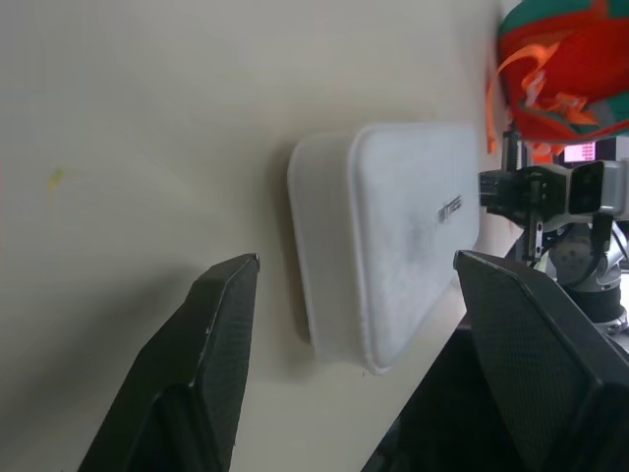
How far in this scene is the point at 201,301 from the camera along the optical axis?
0.07 metres

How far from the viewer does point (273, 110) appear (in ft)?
0.43

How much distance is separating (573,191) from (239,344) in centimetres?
33.9

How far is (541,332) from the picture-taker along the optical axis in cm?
6.5

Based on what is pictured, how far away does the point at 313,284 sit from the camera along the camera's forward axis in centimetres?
13.3

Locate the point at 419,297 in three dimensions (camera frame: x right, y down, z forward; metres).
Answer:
(0.041, 0.024, 0.152)

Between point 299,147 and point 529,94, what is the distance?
425 millimetres

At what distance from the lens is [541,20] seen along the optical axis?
397 millimetres

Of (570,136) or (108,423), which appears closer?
(108,423)

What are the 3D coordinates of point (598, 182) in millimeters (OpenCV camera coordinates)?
(222, -43, 298)

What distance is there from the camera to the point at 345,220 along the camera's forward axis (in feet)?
0.38

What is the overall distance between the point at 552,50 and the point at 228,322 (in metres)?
0.47

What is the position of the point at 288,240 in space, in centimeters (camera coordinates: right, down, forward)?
(-0.9, 0.1, 14.0)

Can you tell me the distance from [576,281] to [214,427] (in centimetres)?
51.6

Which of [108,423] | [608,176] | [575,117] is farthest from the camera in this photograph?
[575,117]

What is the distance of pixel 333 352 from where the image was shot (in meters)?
0.14

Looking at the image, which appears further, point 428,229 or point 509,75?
point 509,75

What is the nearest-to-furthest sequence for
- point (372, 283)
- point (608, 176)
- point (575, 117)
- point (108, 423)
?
point (108, 423)
point (372, 283)
point (608, 176)
point (575, 117)

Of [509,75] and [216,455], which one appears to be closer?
[216,455]

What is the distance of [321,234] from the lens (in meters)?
0.12

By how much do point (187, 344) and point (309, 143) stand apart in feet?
0.26

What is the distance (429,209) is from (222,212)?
0.287ft

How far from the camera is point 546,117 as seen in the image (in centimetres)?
44.3
